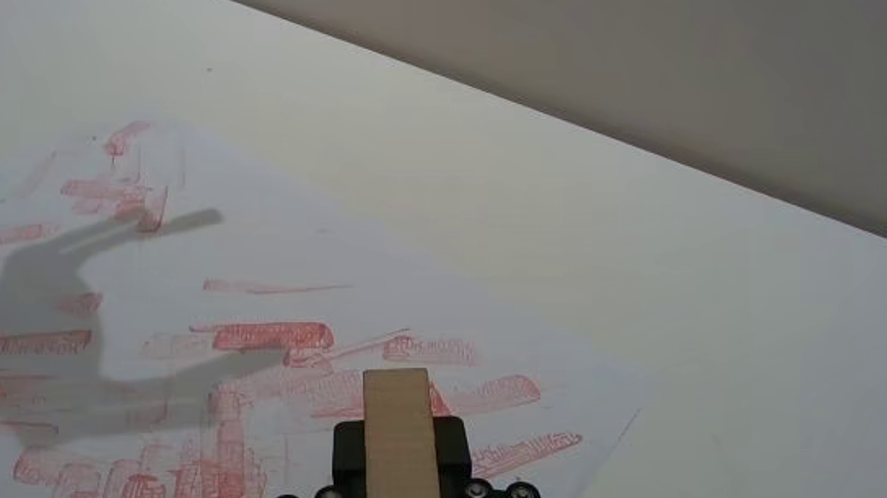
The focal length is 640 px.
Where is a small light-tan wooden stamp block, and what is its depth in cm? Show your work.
Position in the image: (399, 438)
Endpoints: (366, 471), (439, 468)
Span in pixels = √((439 − 366)² + (471 − 468)²) = 73 px
True span ≈ 1.7 cm
Depth = focal length × true span / span in pixels = 640 × 1.7 / 73 = 14.9 cm
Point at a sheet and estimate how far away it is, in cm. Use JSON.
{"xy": [189, 375], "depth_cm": 21.8}
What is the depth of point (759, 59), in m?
0.30
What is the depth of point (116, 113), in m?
0.35
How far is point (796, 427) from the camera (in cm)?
21.1
